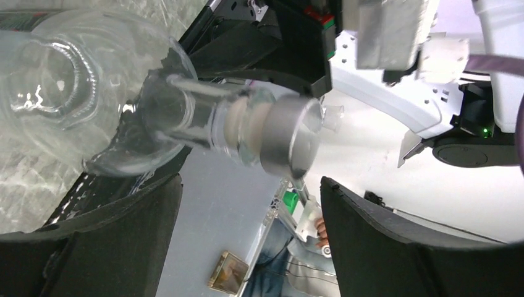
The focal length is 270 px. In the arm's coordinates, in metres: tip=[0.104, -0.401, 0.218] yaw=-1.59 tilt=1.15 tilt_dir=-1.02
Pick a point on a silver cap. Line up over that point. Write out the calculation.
Silver cap: at (293, 120)
Spot straight below the gripper: (59, 129)
Offset right in the picture ≈ -0.024 m, ignoring height (the point only appears right of the landing spot because of the viewpoint)
Offset up in the picture ≈ 0.045 m
Picture right, in the arm's axes = (cos(yaw), sin(yaw)) = (cos(-1.59), sin(-1.59)) = (-0.019, -1.000)
Picture up, in the arm's axes = (-sin(yaw), cos(yaw)) = (1.000, -0.019)
Move = offset right × picture right + offset up × picture up = -0.024 × (-0.019, -1.000) + 0.045 × (1.000, -0.019) = (0.045, 0.023) m
Goal = tip + move = (0.104, -0.401) + (0.045, 0.023) = (0.149, -0.378) m
Length of the move = √(0.045² + 0.023²) = 0.051 m
Lined up before the move (within 0.02 m)? 0.051 ≥ 0.02, so no
